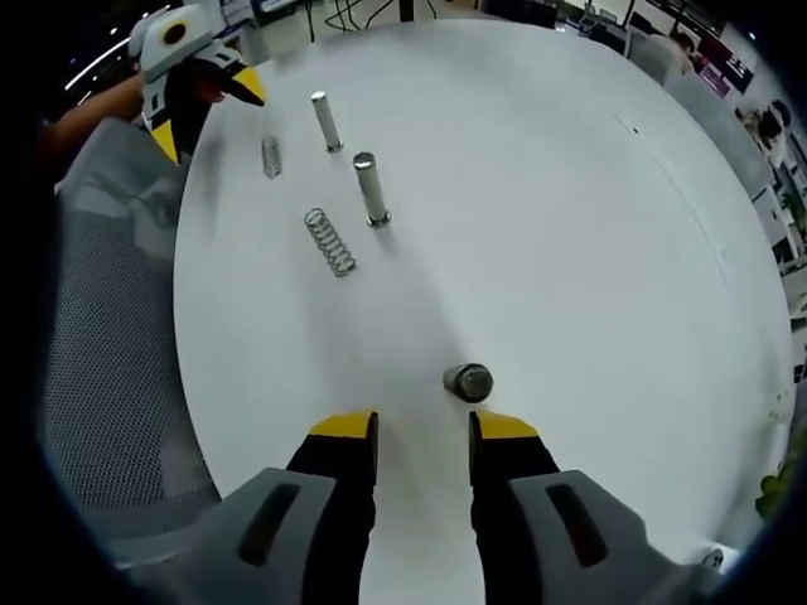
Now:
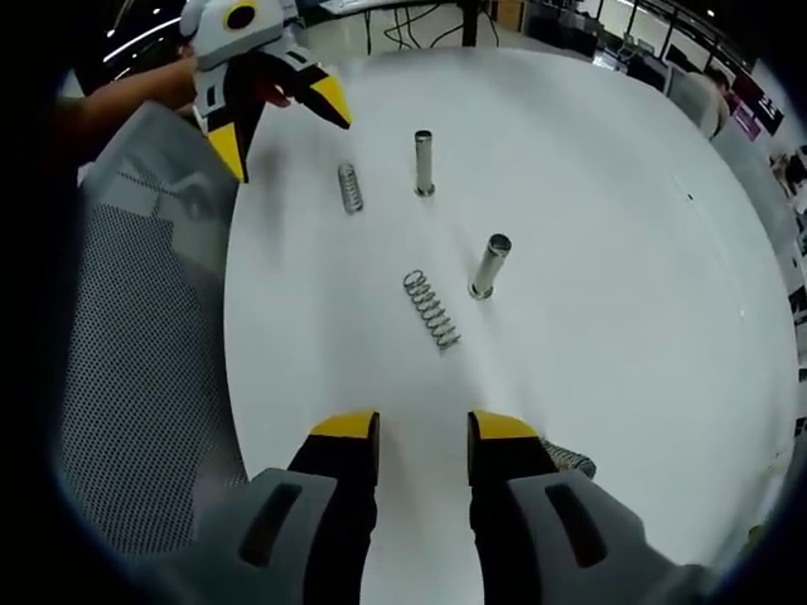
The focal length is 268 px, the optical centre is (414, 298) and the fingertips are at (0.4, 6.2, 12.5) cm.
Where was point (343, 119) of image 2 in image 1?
[259, 99]
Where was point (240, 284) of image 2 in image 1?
[189, 265]
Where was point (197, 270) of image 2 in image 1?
[157, 261]
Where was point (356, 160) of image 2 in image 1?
[281, 134]
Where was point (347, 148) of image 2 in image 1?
[277, 125]
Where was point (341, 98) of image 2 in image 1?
[257, 83]
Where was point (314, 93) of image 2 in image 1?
[235, 83]
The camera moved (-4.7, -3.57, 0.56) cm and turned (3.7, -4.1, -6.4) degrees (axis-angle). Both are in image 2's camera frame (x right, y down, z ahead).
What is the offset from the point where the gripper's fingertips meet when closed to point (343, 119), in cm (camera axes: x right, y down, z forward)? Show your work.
In image 1: (259, 99)
Lens distortion: too large to triangulate
Depth: about 15.1 cm
Right of the camera: about -4.9 cm
Down from the camera: about -12.5 cm
Offset = (right, down, depth) - fingertips = (-4.9, -12.5, 15.1) - (0.4, 6.2, 12.5) = (-5.3, -18.7, 2.6) cm
Between the fingers? no
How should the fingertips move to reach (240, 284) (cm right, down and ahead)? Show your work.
In image 1: (189, 265)
Lens distortion: too large to triangulate
Depth: about 18.8 cm
Right of the camera: about -14.4 cm
Down from the camera: about -1.2 cm
Offset = (right, down, depth) - fingertips = (-14.4, -1.2, 18.8) - (0.4, 6.2, 12.5) = (-14.8, -7.4, 6.3) cm
Between the fingers? no
